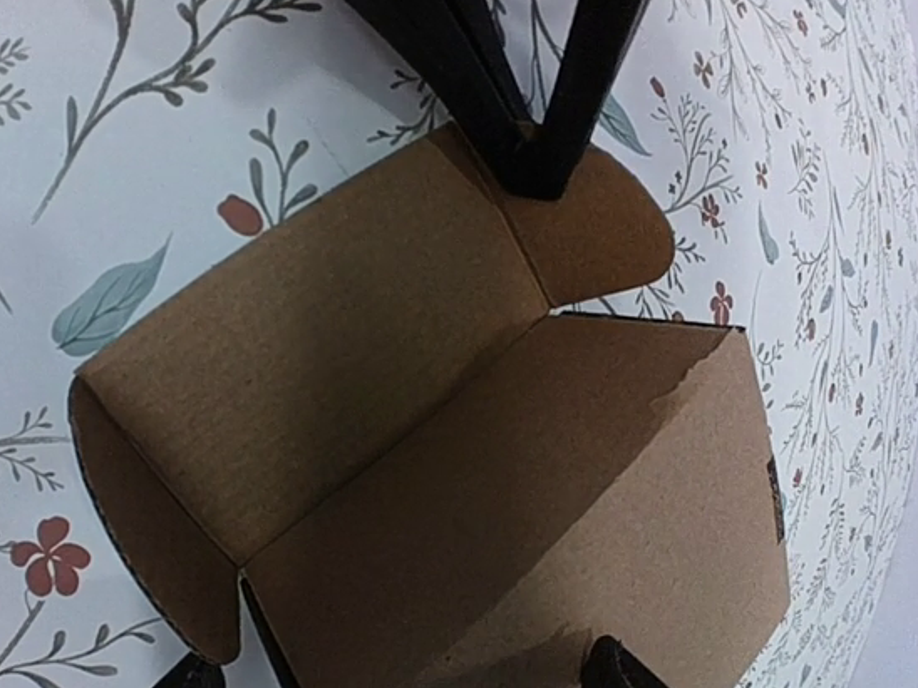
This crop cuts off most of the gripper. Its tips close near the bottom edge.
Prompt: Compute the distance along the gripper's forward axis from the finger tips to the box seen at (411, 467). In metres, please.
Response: 0.040 metres or so.

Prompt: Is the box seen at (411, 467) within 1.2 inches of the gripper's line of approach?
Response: yes

